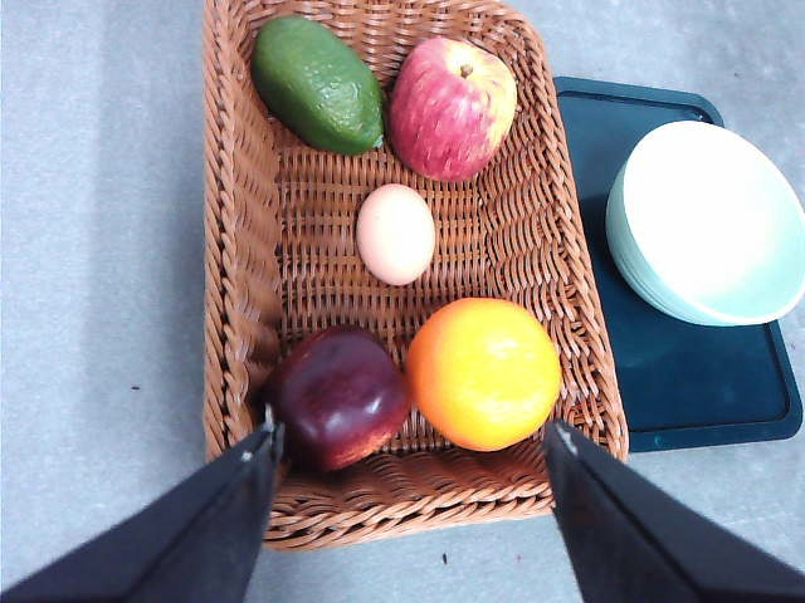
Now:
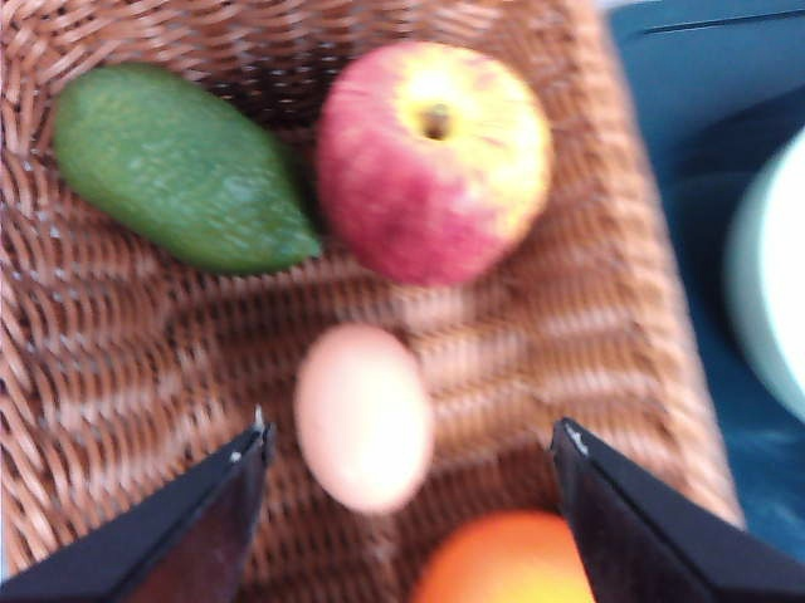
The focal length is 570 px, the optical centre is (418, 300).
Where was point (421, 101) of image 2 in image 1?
[457, 61]
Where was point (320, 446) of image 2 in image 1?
[372, 240]
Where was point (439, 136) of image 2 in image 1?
[464, 76]
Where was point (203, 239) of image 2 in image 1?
[330, 109]
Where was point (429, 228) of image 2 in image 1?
[458, 117]
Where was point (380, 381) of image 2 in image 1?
[414, 208]
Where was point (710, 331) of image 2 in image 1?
[596, 259]
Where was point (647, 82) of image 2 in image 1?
[568, 119]
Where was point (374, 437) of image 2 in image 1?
[407, 235]
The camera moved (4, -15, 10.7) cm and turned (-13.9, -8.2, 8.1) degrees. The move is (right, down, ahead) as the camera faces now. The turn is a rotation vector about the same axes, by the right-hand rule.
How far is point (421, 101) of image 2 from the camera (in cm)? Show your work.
In image 1: (457, 61)
Lens distortion: small
With the camera's turn undone = (457, 61) rotated by (13.9, 8.2, -8.1) degrees = (502, -140)
Disparity in y = -140 - 101 = -241 px
Pixels from centre = -140 - 300 = -440 px
Depth = (focal length * move down - pixels from centre * move ahead) / disparity = (570 * (-15) - (-440) * 10.7) / (-241) = (-8550 - (-4708)) / (-241) = -3842 / (-241) = 15.9 cm
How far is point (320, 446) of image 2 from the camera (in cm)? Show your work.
In image 1: (372, 240)
Lens distortion: small
With the camera's turn undone = (372, 240) rotated by (13.9, 8.2, -8.1) degrees = (435, 96)
Disparity in y = 96 - 446 = -350 px
Pixels from centre = 96 - 300 = -204 px
Depth = (focal length * move down - pixels from centre * move ahead) / disparity = (570 * (-15) - (-204) * 10.7) / (-350) = (-8550 - (-2182.8)) / (-350) = -6367.2 / (-350) = 18.2 cm
